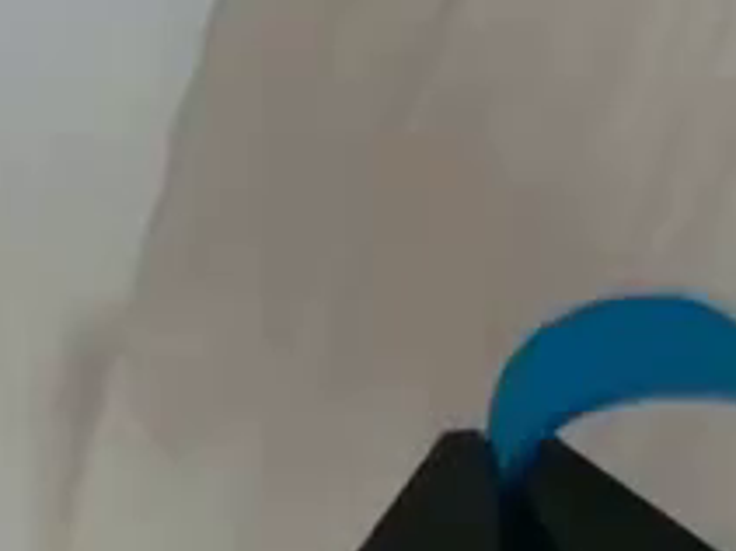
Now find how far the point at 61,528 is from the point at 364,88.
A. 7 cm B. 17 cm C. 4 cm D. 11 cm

A. 7 cm

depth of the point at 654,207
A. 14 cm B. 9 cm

A. 14 cm

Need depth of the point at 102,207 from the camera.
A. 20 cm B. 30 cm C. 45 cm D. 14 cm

D. 14 cm

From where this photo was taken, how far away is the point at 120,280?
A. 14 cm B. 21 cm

A. 14 cm

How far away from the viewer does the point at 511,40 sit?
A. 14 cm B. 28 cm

A. 14 cm

